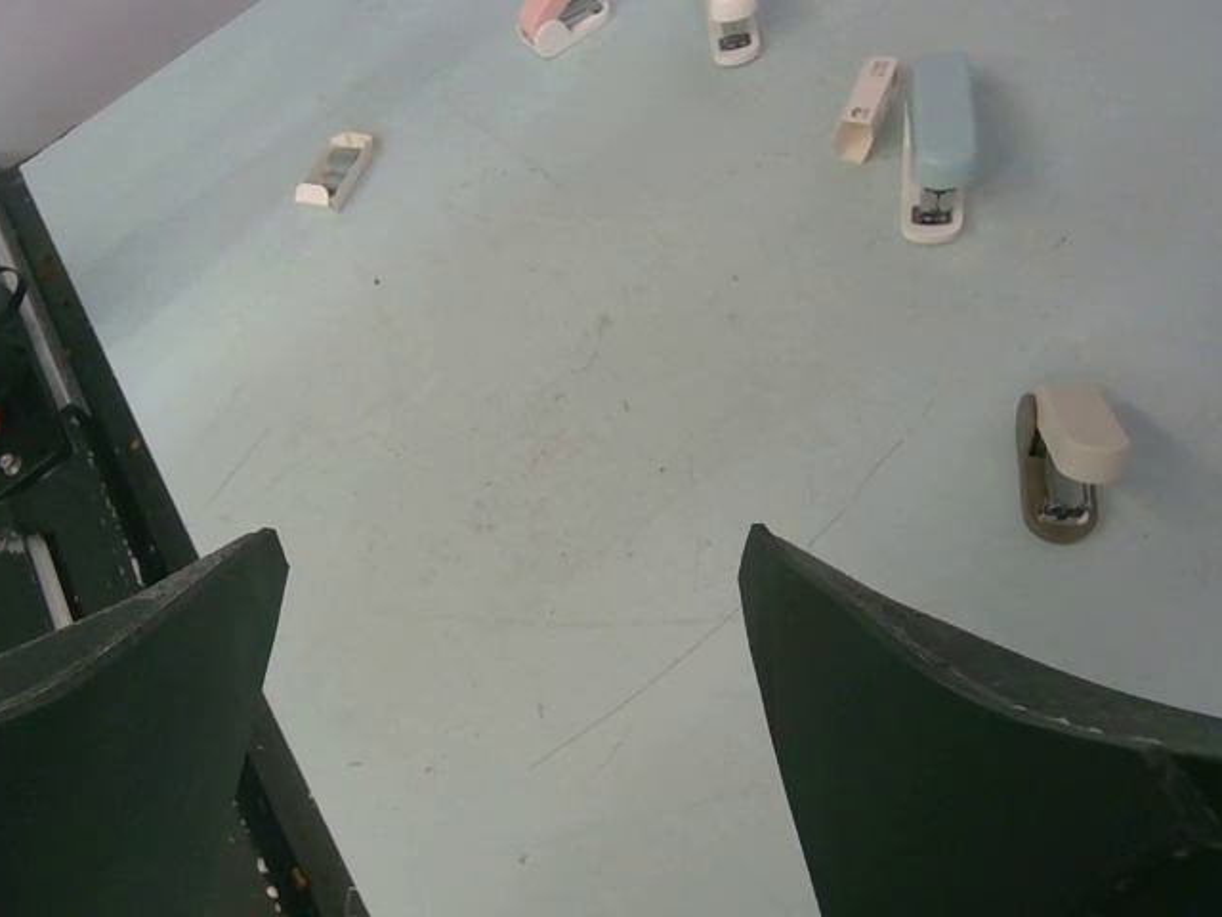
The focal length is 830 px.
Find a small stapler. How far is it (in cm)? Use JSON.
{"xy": [940, 119], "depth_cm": 41.1}
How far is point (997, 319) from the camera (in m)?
0.408
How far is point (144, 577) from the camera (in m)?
0.477
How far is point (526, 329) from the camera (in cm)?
48.2
